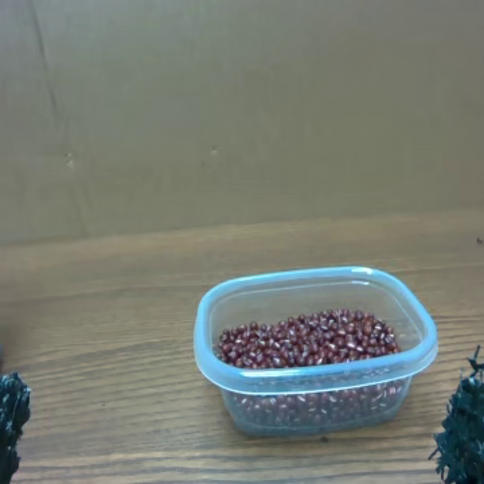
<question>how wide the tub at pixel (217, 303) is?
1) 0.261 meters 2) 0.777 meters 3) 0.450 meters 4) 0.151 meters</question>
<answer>4) 0.151 meters</answer>
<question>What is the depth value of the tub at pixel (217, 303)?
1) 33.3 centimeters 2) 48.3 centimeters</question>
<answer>1) 33.3 centimeters</answer>
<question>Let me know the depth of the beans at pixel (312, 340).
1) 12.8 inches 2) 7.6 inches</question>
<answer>1) 12.8 inches</answer>
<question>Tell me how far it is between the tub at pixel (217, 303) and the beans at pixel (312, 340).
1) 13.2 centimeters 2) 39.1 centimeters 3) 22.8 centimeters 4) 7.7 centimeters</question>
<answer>4) 7.7 centimeters</answer>
